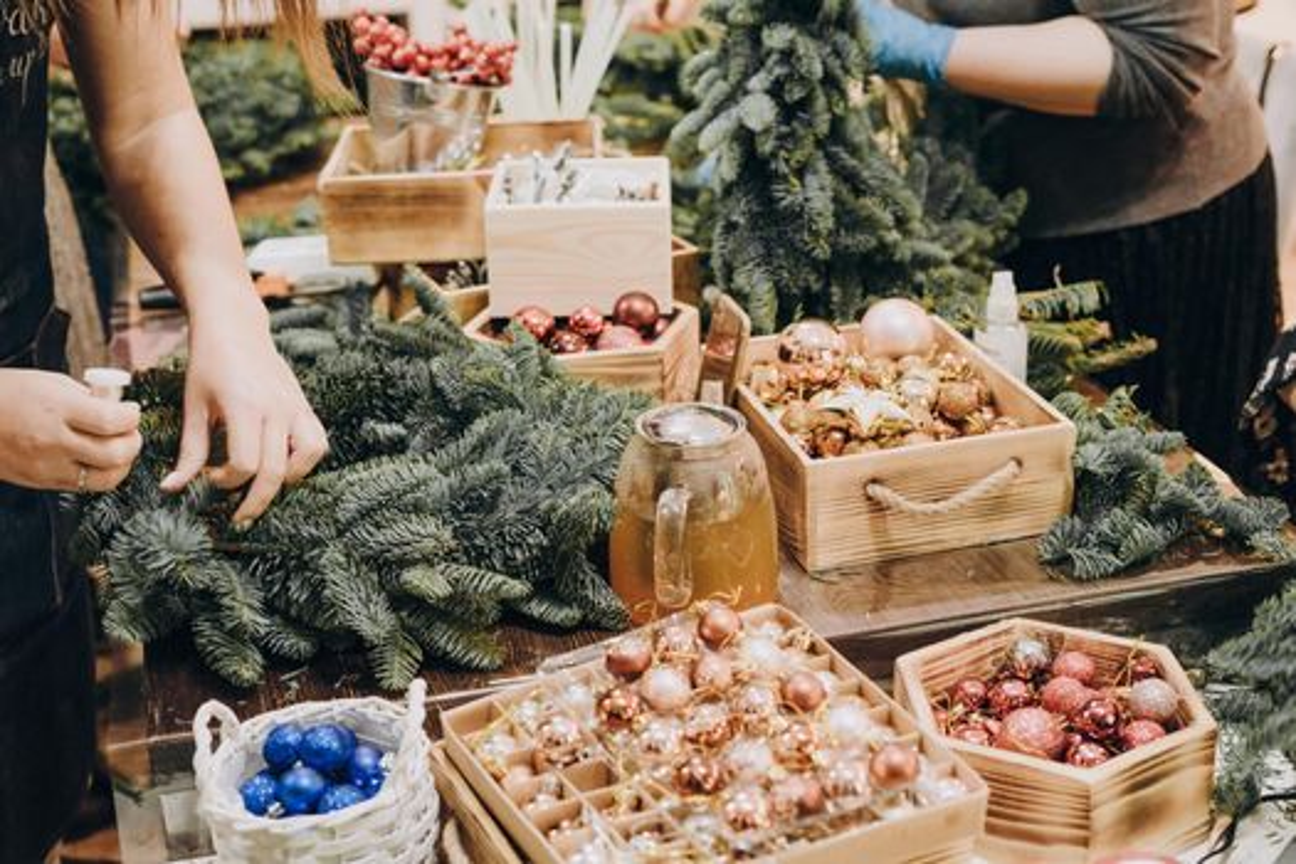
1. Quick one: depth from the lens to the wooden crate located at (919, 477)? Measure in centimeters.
The wooden crate located at (919, 477) has a depth from the camera of 221.2 cm.
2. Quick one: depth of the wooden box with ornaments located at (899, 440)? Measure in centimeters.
The wooden box with ornaments located at (899, 440) has a depth from the camera of 222.8 cm.
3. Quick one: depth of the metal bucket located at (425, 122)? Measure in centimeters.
The metal bucket located at (425, 122) has a depth from the camera of 285.2 cm.
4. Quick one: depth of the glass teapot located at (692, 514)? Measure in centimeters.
The glass teapot located at (692, 514) has a depth from the camera of 205.6 cm.
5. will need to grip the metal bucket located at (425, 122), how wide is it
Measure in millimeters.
For the metal bucket located at (425, 122), the width is 141 mm.
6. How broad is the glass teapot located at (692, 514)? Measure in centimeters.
In reality, the glass teapot located at (692, 514) is 13.5 cm wide.
